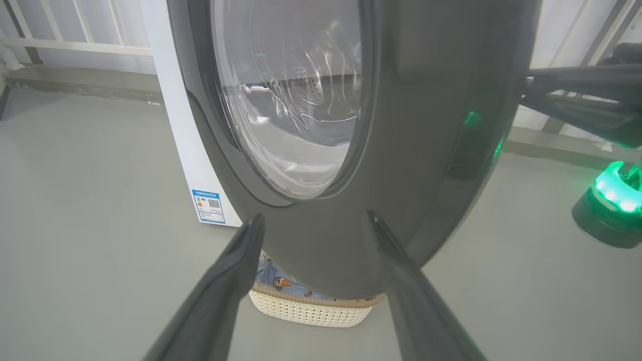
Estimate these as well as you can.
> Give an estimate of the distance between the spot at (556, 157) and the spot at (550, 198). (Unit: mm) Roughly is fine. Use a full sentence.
The direct distance between the spot at (556, 157) and the spot at (550, 198) works out to 417mm.
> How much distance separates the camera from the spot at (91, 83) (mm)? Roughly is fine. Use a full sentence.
The camera is separated from the spot at (91, 83) by 1097mm.
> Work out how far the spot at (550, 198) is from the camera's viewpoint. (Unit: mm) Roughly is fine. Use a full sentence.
The spot at (550, 198) lies at roughly 934mm from the camera.
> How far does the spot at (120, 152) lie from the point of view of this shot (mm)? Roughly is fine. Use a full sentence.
Measured from the camera, the spot at (120, 152) is 856mm away.
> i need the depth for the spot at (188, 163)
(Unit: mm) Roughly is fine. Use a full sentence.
The spot at (188, 163) lies at roughly 515mm from the camera.
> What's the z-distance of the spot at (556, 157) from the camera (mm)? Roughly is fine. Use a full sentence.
The camera sees the spot at (556, 157) at a depth of 1189mm.
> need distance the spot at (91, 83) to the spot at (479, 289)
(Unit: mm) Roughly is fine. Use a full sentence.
From the spot at (91, 83) to the spot at (479, 289) it is 1675mm.
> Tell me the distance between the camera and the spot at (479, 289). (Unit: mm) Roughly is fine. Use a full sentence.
The depth at the spot at (479, 289) is 585mm.
